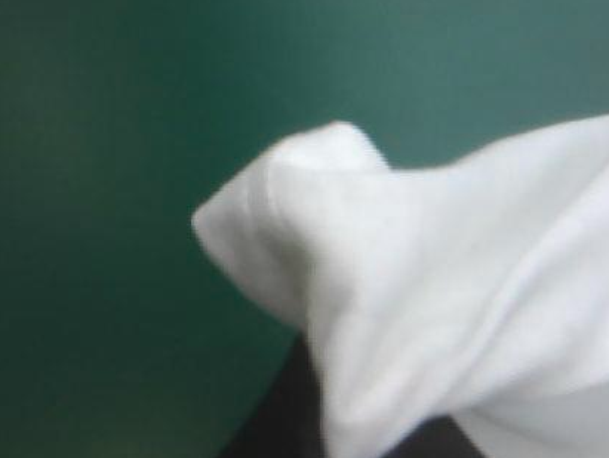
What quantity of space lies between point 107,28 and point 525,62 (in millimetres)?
221

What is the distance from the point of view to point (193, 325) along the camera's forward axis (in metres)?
0.359

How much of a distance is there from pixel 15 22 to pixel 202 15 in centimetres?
10.3

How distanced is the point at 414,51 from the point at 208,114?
0.111 m

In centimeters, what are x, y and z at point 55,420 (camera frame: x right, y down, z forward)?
(-11.6, 8.9, 35.9)

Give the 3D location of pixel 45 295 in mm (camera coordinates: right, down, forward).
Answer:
(-127, 32, 372)

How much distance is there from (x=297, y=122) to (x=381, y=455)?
30.0 cm

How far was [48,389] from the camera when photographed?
362 mm

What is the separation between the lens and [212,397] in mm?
351

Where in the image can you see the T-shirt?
(516, 303)

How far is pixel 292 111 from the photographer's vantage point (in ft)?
1.225

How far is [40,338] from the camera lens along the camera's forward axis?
36.8 centimetres

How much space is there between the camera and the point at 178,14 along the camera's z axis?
394 mm

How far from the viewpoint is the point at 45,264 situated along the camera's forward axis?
1.231 ft

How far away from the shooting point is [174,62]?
0.388 m
